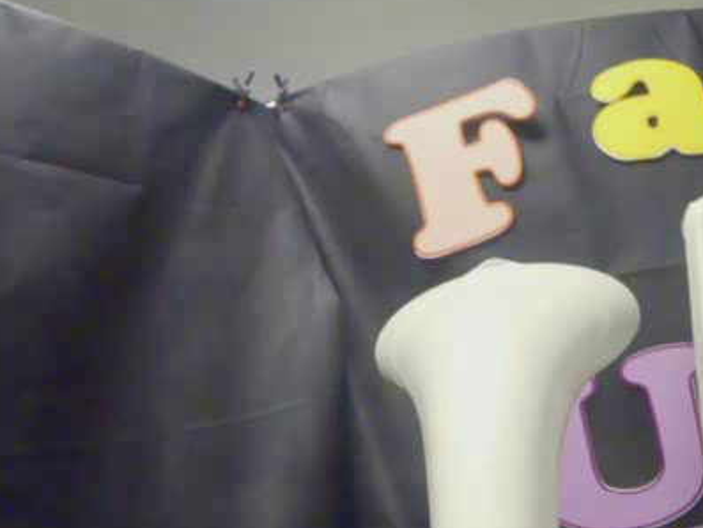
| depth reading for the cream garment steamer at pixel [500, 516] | 12cm. |
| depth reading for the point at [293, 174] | 105cm. |
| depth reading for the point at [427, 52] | 111cm. |
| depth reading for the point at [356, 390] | 82cm. |
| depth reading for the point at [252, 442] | 69cm. |
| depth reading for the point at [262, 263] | 88cm. |
